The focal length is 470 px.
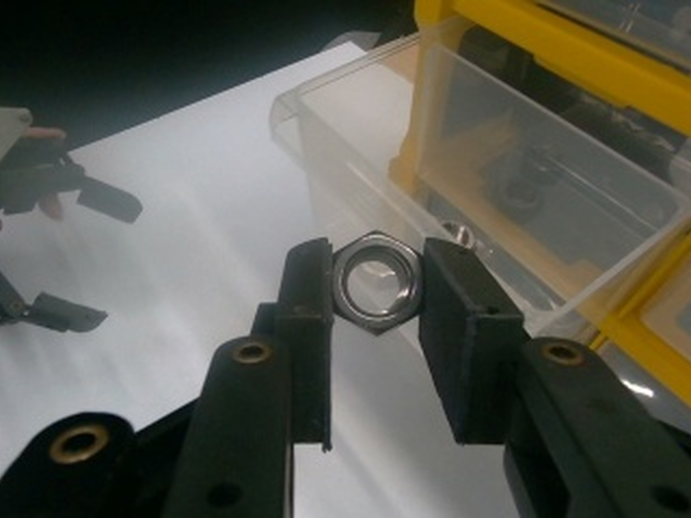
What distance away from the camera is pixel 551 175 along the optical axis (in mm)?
188

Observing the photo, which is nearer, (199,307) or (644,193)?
(644,193)

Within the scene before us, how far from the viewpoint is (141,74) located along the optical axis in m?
0.48

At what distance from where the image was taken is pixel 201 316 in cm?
33.9

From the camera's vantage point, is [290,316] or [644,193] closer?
[290,316]

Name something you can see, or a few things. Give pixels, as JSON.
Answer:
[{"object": "clear plastic drawer", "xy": [482, 184]}]

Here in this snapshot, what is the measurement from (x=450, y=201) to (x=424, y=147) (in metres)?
0.03

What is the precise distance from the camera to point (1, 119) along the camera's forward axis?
0.763 ft

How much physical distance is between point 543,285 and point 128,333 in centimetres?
27.4

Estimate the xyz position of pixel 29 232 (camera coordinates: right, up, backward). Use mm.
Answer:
(-267, 23, -387)

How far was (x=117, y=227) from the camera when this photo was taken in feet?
1.28

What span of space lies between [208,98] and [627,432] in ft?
1.69

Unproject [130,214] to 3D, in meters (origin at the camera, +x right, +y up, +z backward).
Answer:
(-0.149, 0.031, -0.321)

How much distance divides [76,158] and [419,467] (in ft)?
1.34

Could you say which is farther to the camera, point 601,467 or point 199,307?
point 199,307

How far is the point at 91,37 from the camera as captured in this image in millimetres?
438

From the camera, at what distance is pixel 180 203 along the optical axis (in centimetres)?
40.6

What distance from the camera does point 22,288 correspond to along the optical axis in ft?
1.16
